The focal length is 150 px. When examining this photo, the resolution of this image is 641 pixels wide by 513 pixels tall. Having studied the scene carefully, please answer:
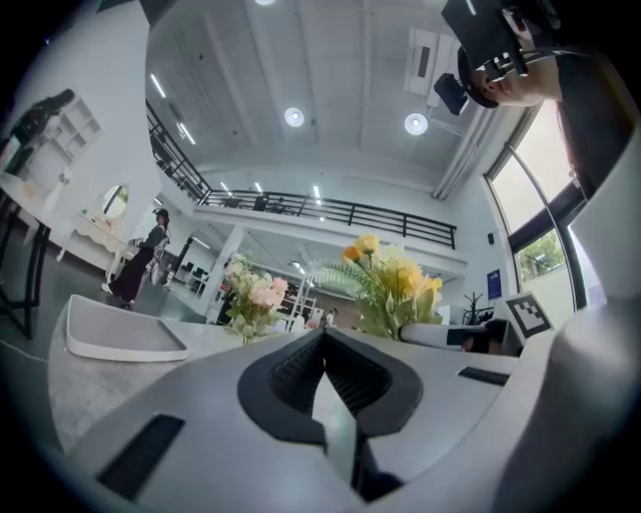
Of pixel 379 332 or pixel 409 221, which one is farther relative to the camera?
pixel 409 221

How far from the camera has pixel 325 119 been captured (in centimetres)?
342.9

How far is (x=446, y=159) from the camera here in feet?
10.004

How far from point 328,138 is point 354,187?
1.770 m

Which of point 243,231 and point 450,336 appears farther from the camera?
point 243,231

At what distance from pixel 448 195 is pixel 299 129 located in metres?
4.703

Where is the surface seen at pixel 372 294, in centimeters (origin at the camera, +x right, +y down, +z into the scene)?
(8.1, 6.6, 22.8)

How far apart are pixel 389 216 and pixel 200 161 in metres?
7.708

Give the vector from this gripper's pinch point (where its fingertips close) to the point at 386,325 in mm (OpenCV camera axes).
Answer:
(85, 50, 85)

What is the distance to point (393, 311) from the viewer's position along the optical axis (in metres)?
0.193

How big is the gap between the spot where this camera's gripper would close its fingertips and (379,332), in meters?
0.131

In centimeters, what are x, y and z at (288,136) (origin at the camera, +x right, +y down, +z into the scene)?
(-104.5, -378.7, 417.5)

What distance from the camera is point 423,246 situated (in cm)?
252.3

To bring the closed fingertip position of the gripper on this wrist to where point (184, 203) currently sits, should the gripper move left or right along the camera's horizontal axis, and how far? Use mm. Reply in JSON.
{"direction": "left", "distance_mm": 3942}

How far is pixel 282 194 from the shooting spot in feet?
11.823

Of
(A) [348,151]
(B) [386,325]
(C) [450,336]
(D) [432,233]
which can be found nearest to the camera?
(C) [450,336]

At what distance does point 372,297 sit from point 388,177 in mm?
4356

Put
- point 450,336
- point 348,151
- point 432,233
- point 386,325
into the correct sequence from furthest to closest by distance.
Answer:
point 348,151, point 432,233, point 386,325, point 450,336

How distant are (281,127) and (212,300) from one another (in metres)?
5.181

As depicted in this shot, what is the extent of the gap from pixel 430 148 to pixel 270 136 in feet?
16.046

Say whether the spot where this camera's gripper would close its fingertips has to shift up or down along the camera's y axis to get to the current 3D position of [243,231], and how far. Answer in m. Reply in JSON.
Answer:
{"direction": "up", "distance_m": 0.544}

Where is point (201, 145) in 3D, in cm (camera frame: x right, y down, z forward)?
(-500.8, -450.5, 456.6)

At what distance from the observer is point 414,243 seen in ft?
8.413

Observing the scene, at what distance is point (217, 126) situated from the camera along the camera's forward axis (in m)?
3.747

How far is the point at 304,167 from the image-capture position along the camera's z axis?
13.551 feet

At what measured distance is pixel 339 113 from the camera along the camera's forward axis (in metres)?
3.170

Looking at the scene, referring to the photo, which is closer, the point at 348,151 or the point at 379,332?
the point at 379,332
